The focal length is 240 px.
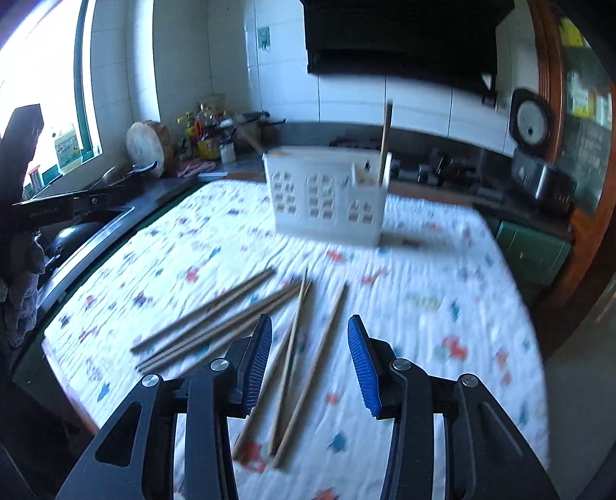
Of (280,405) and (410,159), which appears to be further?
(410,159)

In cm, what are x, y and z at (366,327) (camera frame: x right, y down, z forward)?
(6.7, 7.5, 25.8)

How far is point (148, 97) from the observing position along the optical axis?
2.451 feet

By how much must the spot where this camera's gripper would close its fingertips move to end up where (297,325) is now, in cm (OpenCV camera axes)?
(-1.2, 3.7, 13.6)

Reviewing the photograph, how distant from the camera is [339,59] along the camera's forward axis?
0.78m

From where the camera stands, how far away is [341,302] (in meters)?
0.29

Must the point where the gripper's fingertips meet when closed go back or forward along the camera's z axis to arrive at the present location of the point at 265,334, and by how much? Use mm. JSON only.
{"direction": "back", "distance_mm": 26}

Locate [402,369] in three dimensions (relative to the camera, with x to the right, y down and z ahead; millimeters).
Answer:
(33, 37, 71)

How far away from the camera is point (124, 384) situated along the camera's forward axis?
7.52 inches

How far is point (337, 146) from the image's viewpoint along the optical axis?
2.837ft

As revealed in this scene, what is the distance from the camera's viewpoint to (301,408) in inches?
7.38

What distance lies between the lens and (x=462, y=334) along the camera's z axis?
0.23 metres

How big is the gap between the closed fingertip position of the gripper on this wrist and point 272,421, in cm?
12.3

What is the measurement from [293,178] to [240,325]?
22.2 cm

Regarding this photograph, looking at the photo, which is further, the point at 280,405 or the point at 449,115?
the point at 449,115

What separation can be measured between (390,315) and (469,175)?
2.617ft

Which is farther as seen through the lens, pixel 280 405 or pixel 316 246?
pixel 316 246

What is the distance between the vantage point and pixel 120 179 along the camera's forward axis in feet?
2.29

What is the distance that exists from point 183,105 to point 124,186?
0.55 m

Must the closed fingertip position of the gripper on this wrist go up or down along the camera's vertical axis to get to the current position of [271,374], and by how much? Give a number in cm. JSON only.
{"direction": "down", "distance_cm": 7.5}

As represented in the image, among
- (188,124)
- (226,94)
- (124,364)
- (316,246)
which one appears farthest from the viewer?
(226,94)

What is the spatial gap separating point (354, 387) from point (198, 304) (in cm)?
22.4

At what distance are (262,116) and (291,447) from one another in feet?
4.07

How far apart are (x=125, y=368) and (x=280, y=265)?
268mm

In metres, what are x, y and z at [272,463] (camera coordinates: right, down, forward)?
(-0.029, 0.169, 0.144)

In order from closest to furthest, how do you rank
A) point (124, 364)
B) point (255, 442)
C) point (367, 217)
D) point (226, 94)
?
1. point (255, 442)
2. point (124, 364)
3. point (367, 217)
4. point (226, 94)

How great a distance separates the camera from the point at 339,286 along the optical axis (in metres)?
0.31
